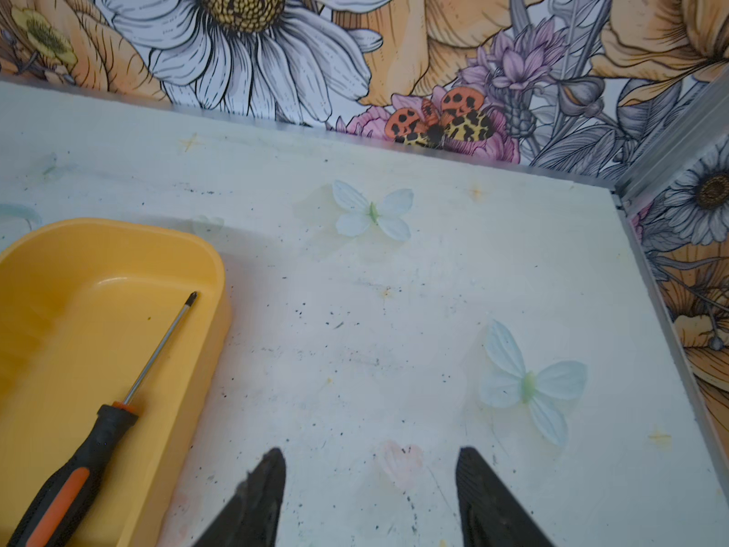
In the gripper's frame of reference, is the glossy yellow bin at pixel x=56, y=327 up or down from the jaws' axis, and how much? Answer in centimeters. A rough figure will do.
down by 6 cm
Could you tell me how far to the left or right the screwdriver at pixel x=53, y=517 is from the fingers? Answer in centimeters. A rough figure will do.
left by 19 cm
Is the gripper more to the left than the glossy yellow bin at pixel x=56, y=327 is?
no
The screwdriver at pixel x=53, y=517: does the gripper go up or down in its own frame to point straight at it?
down
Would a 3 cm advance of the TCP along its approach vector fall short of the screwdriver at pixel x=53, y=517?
yes
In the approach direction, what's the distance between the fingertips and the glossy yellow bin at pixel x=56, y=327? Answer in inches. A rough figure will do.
roughly 6 in
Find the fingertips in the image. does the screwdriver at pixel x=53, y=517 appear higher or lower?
lower
